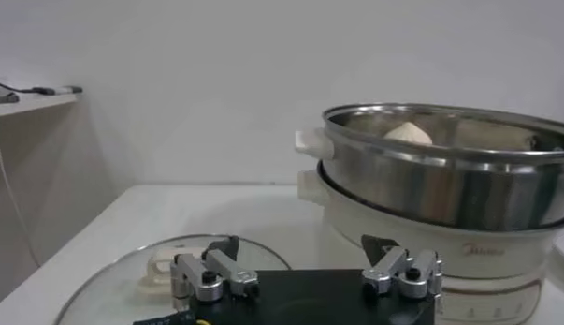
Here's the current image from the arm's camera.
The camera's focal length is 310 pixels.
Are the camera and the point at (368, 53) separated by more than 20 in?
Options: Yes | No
Yes

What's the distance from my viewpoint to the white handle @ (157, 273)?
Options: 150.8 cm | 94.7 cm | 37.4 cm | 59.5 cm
37.4 cm

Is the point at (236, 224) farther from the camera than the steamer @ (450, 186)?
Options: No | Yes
Yes

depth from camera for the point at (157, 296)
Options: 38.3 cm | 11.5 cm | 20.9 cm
38.3 cm

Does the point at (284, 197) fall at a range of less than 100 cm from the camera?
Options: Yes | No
Yes

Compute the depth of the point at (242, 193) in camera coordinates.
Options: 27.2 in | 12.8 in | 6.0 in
27.2 in

